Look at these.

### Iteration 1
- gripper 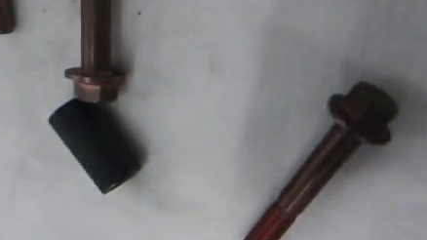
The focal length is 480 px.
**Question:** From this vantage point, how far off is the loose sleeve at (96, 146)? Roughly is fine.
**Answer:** 167 mm.


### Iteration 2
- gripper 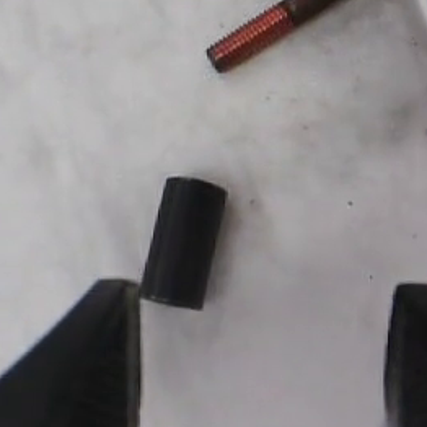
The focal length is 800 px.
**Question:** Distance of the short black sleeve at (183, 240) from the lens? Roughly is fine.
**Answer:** 213 mm.

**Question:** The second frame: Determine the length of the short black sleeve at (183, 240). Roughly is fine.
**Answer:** 34 mm.

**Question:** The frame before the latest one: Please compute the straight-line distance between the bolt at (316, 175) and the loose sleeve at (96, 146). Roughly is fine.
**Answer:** 76 mm.

